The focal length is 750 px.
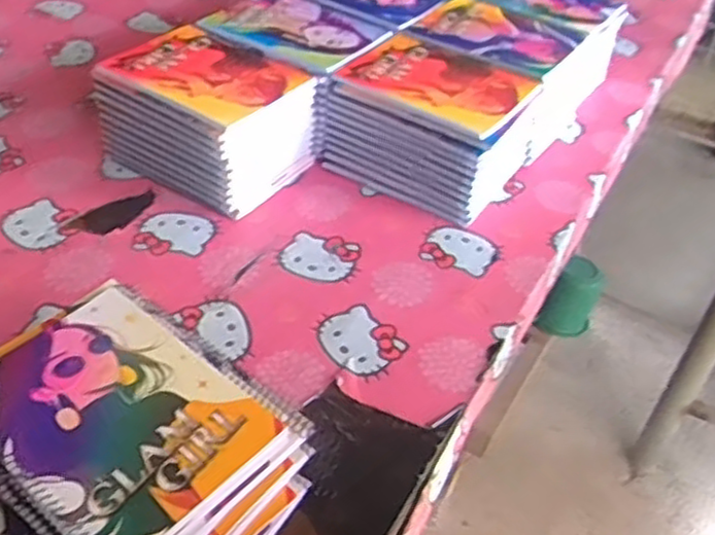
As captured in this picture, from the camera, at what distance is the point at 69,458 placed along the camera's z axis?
49.3 centimetres

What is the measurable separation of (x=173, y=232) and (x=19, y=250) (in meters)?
0.158

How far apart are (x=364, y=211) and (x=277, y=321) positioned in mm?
214

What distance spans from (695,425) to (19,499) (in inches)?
62.69

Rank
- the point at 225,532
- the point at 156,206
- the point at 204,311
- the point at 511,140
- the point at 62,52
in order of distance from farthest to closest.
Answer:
the point at 62,52 > the point at 511,140 > the point at 156,206 > the point at 204,311 > the point at 225,532

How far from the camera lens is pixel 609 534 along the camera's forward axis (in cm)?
166.3

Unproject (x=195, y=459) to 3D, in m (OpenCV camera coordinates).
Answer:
(-0.108, 0.128, 0.501)

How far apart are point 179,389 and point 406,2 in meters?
0.741

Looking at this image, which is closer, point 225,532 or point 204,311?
point 225,532

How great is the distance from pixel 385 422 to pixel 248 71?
0.442 meters

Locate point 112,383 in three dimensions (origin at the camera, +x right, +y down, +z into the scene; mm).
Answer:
(-176, 83, 539)

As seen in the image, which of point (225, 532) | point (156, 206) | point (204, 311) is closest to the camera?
point (225, 532)

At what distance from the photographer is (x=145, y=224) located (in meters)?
0.826

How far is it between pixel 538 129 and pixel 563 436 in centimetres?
104.6

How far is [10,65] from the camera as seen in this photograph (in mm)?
1070

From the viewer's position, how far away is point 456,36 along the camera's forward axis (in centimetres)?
99.6

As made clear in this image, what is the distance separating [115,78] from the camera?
2.689ft

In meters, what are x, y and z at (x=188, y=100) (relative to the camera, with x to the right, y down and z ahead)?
(-0.179, -0.177, 0.793)

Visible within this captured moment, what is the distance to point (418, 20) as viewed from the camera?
3.361ft

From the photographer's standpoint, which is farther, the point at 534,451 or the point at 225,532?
the point at 534,451

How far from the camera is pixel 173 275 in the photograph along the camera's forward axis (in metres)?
0.773

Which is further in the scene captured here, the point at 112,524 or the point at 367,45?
the point at 367,45

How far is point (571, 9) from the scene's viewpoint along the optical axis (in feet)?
3.603
